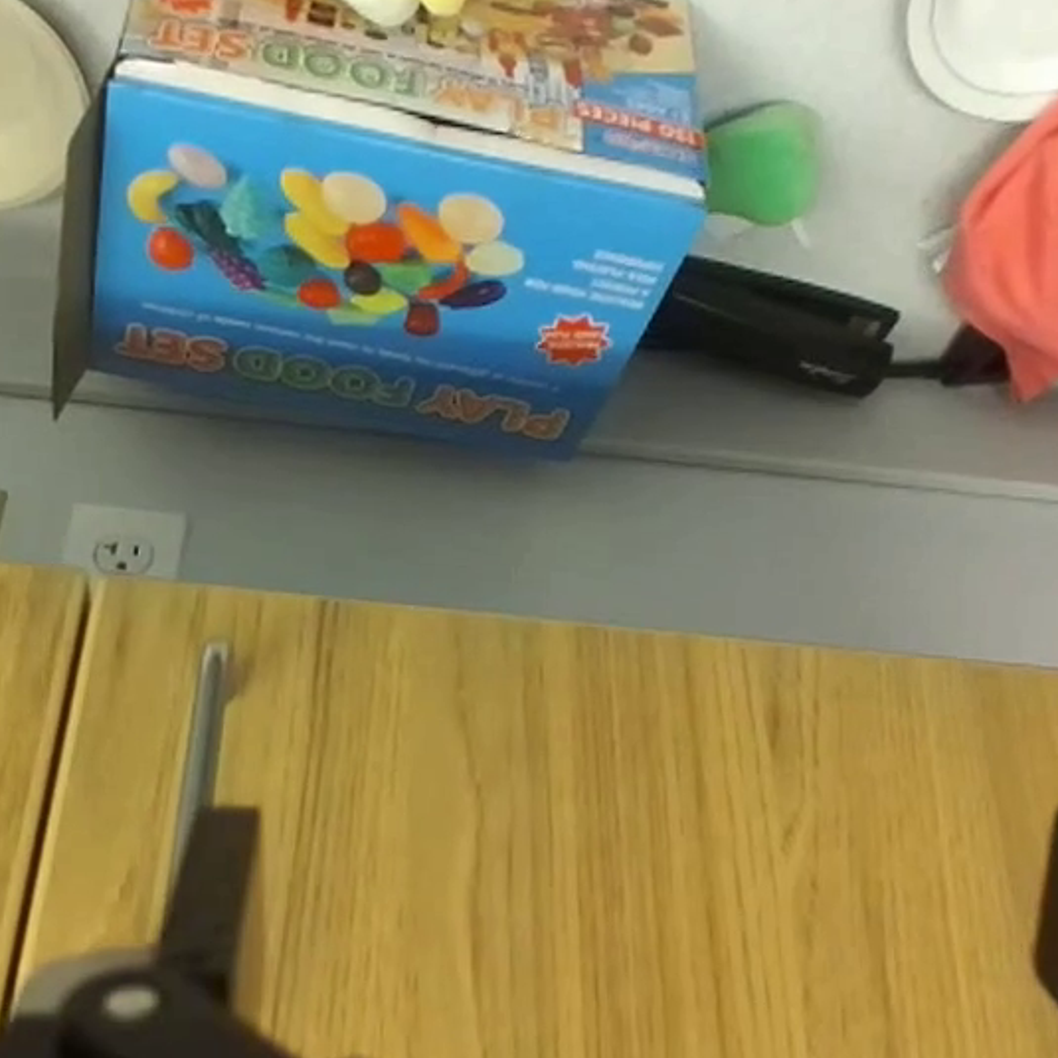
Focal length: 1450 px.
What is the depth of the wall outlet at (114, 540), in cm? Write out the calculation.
Physical span ≈ 6.6 cm
Opposite edges: (69, 537), (183, 547)
Apparent span = √((183 − 69)² + (547 − 537)²) = 114 px
Depth = focal length × physical span / apparent span = 1450 × 6.6 / 114 = 83.9 cm
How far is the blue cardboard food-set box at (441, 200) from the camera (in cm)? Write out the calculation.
Physical span ≈ 29.1 cm
Opposite edges: (74, 162), (696, 227)
Apparent span = √((696 − 74)² + (227 − 162)²) = 625 px
Depth = focal length × physical span / apparent span = 1450 × 29.1 / 625 = 67.5 cm
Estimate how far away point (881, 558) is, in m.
0.883
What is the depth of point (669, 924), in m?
0.351
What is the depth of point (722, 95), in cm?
80.6
